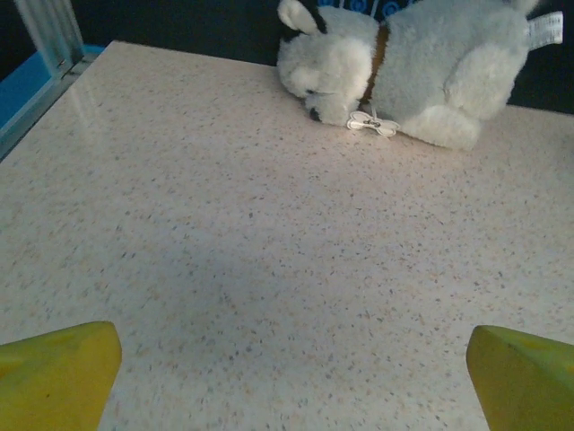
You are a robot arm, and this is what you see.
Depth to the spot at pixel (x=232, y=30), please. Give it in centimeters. Estimated at 41.9cm.
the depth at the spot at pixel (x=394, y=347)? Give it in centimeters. Somewhere near 23.7cm.
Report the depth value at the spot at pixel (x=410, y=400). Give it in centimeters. 21.7cm from the camera.
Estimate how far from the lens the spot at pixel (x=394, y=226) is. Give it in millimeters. Roughly 303mm.
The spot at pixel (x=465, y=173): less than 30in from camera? yes
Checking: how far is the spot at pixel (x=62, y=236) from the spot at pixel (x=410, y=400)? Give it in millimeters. roughly 269mm
